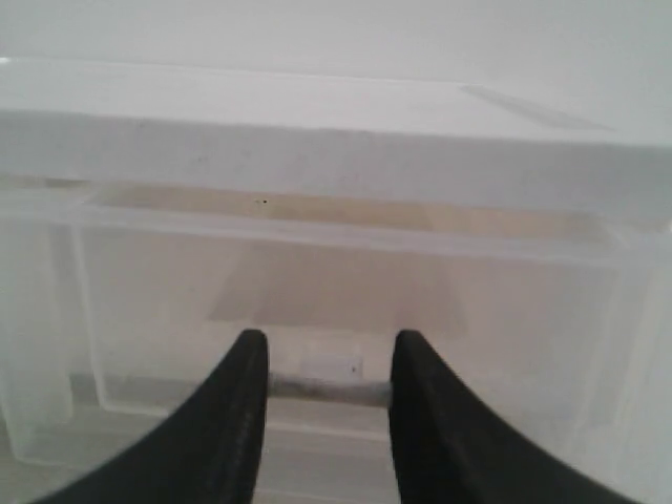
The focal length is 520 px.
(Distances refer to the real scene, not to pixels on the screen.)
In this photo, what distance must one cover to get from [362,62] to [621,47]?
0.553 ft

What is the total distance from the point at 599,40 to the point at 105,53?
1.111 feet

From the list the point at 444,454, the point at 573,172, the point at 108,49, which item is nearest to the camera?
the point at 444,454

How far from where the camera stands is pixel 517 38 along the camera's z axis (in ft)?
1.13

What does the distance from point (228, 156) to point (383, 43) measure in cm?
26.0

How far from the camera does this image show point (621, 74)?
0.35 meters

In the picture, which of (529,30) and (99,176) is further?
(529,30)

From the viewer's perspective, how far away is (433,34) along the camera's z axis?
0.35 meters

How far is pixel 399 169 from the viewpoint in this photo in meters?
0.12

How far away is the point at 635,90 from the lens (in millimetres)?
350

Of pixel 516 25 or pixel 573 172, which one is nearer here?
pixel 573 172

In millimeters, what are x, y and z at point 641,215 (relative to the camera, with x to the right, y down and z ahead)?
(73, -4, 124)

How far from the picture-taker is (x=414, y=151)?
121 millimetres

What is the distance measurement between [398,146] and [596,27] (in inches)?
11.40

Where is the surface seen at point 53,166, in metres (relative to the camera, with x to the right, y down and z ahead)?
(-0.070, -0.016, 0.130)

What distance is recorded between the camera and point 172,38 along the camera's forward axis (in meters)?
0.37

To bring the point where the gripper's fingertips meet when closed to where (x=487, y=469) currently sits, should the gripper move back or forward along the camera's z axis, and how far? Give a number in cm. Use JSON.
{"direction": "back", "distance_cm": 5.4}

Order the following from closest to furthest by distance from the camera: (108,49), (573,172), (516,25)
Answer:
1. (573,172)
2. (516,25)
3. (108,49)

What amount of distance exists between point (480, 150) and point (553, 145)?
16 millimetres

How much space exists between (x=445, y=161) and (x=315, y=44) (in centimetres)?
26.4

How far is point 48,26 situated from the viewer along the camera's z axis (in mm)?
374

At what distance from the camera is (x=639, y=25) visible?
336 mm

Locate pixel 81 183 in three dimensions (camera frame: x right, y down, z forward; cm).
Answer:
(-6.5, -1.2, 13.5)

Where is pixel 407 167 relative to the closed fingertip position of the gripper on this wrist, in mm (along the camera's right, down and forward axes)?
(18, -47, 2)

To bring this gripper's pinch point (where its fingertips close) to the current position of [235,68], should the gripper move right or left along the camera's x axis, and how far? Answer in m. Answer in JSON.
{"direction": "left", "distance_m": 0.069}

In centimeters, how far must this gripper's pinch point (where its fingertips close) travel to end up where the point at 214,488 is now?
5.9

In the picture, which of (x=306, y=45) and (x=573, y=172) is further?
(x=306, y=45)
